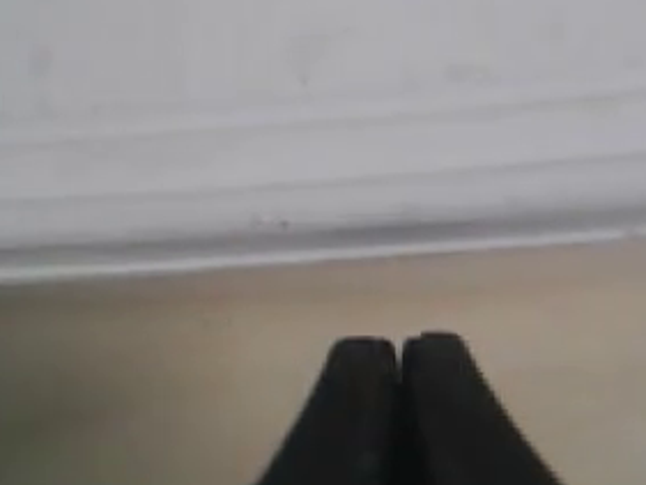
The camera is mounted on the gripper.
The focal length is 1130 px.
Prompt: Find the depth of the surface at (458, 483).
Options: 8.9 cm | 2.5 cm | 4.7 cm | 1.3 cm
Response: 8.9 cm

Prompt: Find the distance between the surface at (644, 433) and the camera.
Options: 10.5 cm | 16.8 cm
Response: 16.8 cm

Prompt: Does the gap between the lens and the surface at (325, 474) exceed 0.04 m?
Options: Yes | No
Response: Yes

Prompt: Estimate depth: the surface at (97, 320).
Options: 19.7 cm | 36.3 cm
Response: 19.7 cm

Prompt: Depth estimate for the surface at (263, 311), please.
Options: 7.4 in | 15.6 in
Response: 7.4 in

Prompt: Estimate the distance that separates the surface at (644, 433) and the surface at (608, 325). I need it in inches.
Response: 0.6 in

